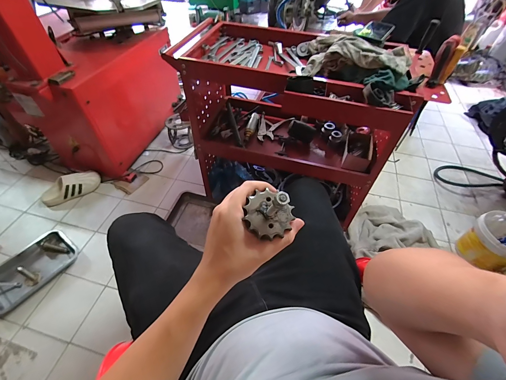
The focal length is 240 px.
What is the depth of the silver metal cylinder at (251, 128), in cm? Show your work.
Edge pixels: (257, 113), (245, 141)
Real size across the line of sight ≈ 12.8 cm
Size in pixels = √((257 - 245)² + (141 - 113)²) = 30 px
Depth = focal length × real size / size in pixels = 240 × 12.8 / 30 = 102.4 cm
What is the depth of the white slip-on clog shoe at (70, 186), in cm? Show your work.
Edge pixels: (40, 197), (100, 175)
Real size across the line of sight ≈ 31.9 cm
Size in pixels = √((100 - 40)² + (197 - 175)²) = 64 px
Depth = focal length × real size / size in pixels = 240 × 31.9 / 64 = 119.6 cm
